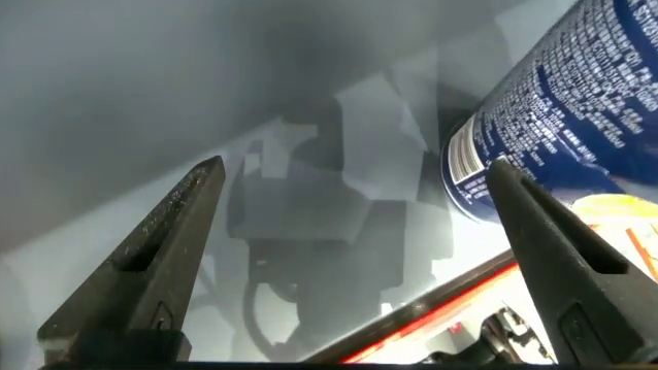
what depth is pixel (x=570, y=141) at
0.103 metres.
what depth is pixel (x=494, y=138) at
0.134 metres.
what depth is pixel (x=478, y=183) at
0.154 metres.
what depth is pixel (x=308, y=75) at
0.189 metres.
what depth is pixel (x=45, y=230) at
0.179 metres.
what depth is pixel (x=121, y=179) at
0.181 metres.
